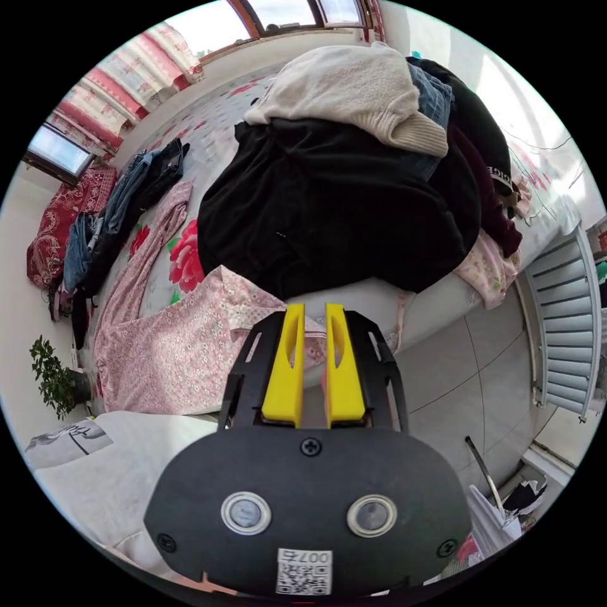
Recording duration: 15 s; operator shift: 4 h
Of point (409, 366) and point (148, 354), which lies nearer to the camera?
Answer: point (148, 354)
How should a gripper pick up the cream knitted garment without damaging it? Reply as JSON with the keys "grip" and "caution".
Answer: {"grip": "pinch a thick fold of the knit gently and lift slowly", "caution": "avoid snagging or stretching the knit"}
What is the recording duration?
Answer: The recording duration is 15 s.
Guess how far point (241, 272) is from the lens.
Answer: 30.0 cm
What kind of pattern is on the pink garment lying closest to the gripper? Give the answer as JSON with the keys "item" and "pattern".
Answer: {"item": "pink garment", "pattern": "small floral print"}
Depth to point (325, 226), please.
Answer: 24.6 cm
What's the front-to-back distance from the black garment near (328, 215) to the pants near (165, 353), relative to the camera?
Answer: 9.9 cm
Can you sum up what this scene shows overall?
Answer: A gripper with two yellow fingers is held in front of a bed strewn with clothes in a bright room. The clothes are in piles and loose heaps, and windows with curtains are at the back. A potted plant stands to the left and a slatted fixture is on the right.
